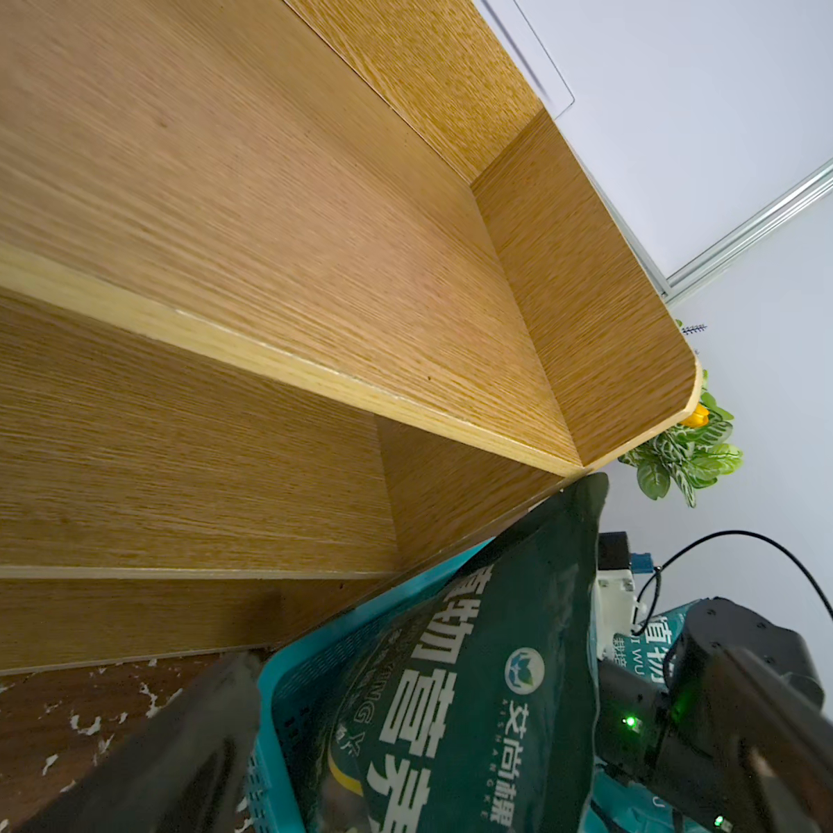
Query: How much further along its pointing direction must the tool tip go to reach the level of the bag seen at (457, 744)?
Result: Approx. 61mm
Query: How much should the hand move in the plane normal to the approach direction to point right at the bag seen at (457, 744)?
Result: 7mm to the left and 131mm down
